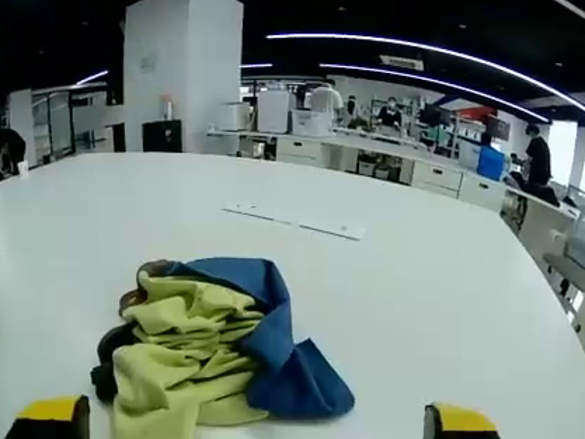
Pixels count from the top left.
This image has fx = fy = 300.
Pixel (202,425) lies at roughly 6.9 inches from the camera.
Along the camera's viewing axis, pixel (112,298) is 12.0 inches out.
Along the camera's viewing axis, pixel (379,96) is 213.2 inches out.
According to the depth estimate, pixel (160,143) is 103.1 inches from the camera.
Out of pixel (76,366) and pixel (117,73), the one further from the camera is pixel (117,73).
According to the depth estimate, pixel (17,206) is 24.1 inches from the camera.
